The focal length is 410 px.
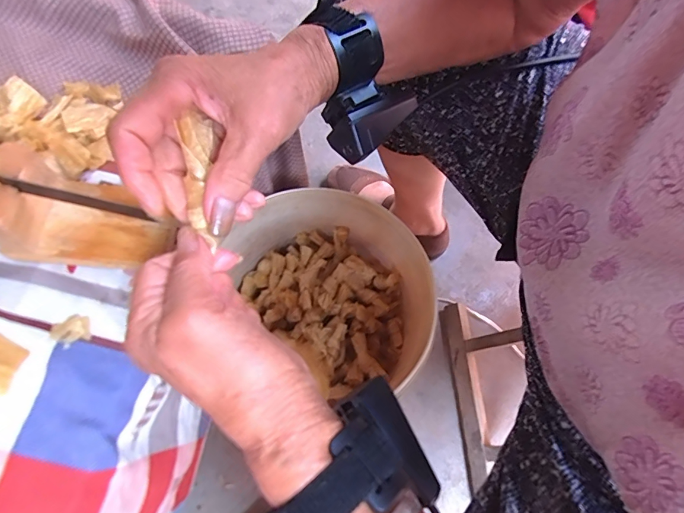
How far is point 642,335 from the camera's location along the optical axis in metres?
0.162

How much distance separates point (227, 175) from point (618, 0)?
236 millimetres

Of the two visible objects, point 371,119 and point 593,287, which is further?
point 371,119

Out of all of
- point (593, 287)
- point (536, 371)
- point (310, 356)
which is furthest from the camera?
point (310, 356)

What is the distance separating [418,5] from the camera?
0.272 metres

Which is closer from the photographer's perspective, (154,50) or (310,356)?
(154,50)

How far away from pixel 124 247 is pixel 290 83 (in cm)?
17.6

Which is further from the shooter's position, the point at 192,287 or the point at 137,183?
the point at 137,183

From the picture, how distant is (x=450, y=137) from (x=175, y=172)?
0.855 ft

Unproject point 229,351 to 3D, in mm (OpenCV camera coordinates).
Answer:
(-49, 41, 177)

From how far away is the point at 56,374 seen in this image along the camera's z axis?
281 millimetres

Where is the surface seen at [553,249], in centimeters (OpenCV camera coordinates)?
(12.6, -0.4, 24.3)

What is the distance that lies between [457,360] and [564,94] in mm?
487

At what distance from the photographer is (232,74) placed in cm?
22.3

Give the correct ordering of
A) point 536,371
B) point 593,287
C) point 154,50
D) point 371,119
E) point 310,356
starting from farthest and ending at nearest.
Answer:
point 310,356 → point 154,50 → point 536,371 → point 371,119 → point 593,287

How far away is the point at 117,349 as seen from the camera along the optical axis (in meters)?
0.300

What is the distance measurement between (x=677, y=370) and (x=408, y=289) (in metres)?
0.367

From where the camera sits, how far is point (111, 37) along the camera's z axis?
389 mm

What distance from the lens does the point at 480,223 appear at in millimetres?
766

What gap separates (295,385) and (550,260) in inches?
6.46

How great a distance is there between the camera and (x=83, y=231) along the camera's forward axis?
0.306m

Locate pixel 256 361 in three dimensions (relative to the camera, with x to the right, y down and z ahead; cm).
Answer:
(-3.7, 4.6, 17.9)

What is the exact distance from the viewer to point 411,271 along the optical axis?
493 mm
